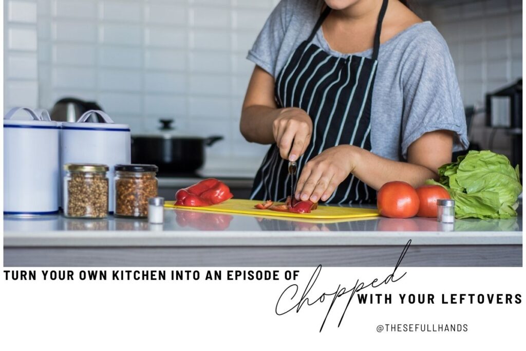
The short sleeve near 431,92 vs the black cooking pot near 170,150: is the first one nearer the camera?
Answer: Yes.
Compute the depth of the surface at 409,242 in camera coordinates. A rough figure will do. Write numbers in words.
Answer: One hundred seventy-six centimetres.
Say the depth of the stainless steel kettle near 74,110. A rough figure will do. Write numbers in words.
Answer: Two hundred ninety-nine centimetres.
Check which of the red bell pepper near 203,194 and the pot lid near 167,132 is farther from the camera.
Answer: The pot lid.
